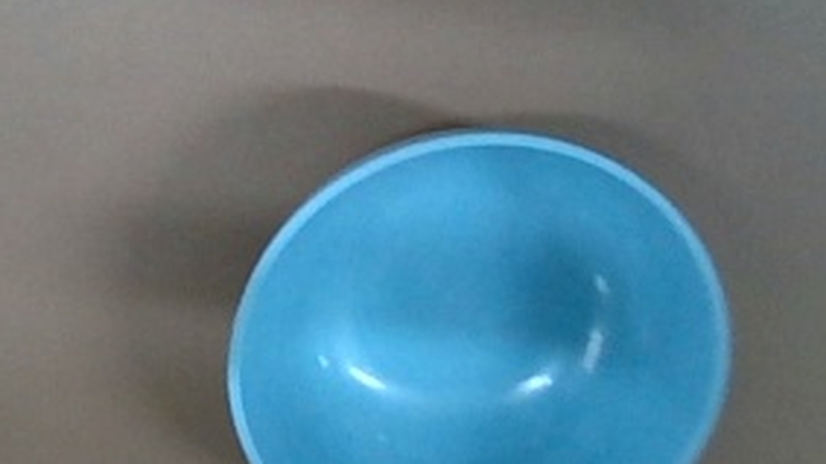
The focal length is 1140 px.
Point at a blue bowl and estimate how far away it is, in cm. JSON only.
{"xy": [480, 345], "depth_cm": 35.4}
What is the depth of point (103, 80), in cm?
33.3
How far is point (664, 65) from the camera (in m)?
0.332
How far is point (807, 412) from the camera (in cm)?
37.1
